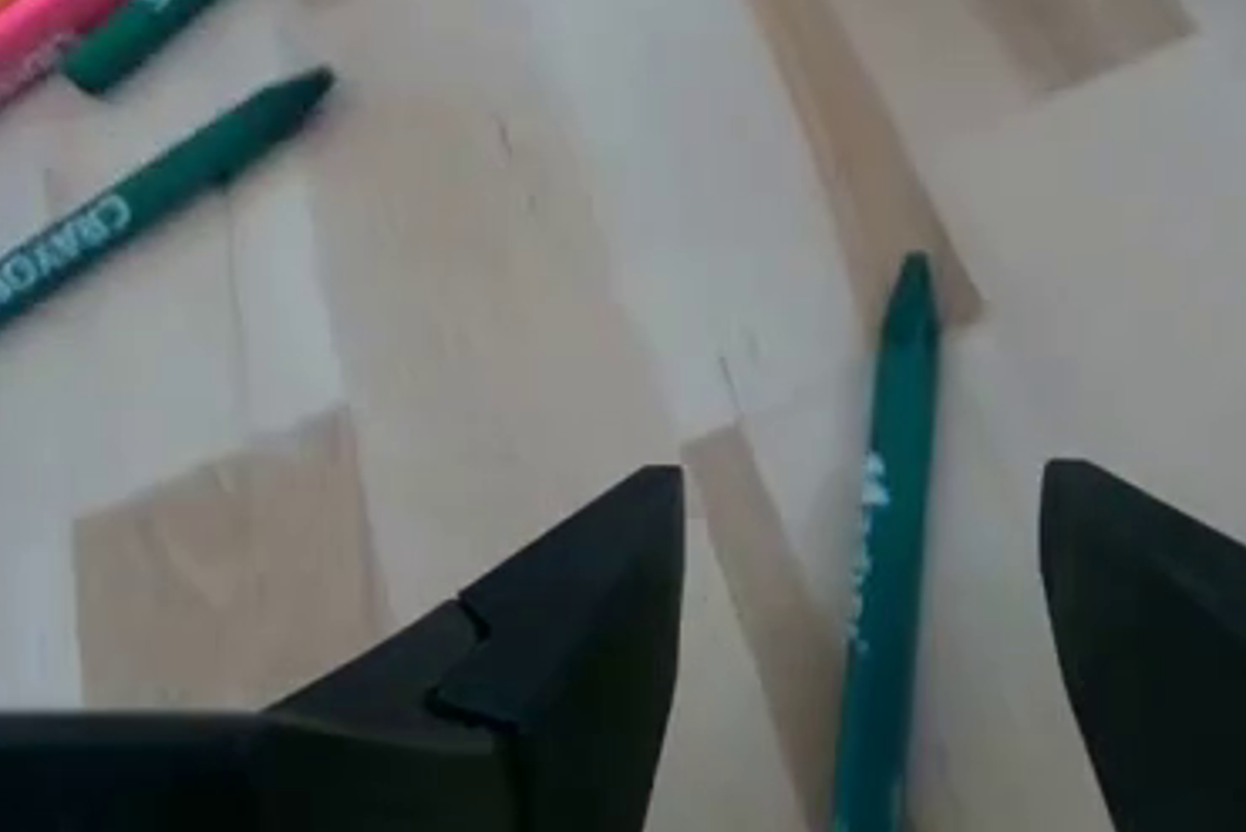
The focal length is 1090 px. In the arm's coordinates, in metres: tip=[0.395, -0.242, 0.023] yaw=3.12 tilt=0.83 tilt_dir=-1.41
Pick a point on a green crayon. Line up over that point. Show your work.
Green crayon: pixel (880, 594)
Going straight down, the gripper lands at: (888, 565)
Gap right in the image ≈ -0.001 m
Gap up in the image ≈ -0.003 m
Image right, in the arm's axes = (cos(yaw), sin(yaw)) = (cos(3.12), sin(3.12)) = (-1.000, 0.022)
Image up, in the arm's axes = (-sin(yaw), cos(yaw)) = (-0.022, -1.000)
Move = gap right × image right + gap up × image up = -0.001 × (-1.000, 0.022) + (-0.003) × (-0.022, -1.000) = (0.001, 0.003) m
Goal = tip + move = (0.395, -0.242) + (0.001, 0.003) = (0.396, -0.239) m
Distance to move = √(0.001² + 0.003²) = 0.003 m
Lined up already (within 0.02 m)? 0.003 < 0.02, so yes
